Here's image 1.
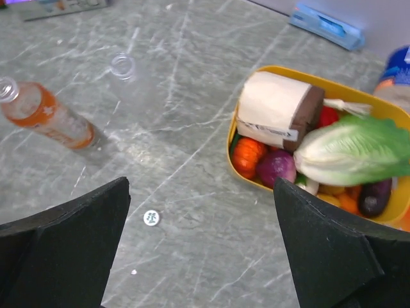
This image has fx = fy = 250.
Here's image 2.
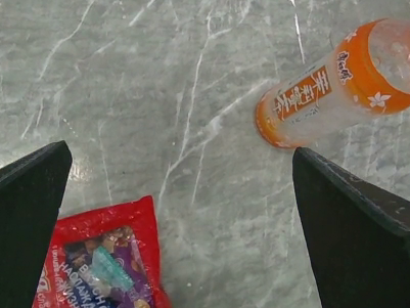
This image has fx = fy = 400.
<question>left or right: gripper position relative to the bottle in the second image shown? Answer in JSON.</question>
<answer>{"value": "left"}</answer>
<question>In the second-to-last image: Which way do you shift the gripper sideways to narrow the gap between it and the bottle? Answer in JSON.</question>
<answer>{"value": "left"}</answer>
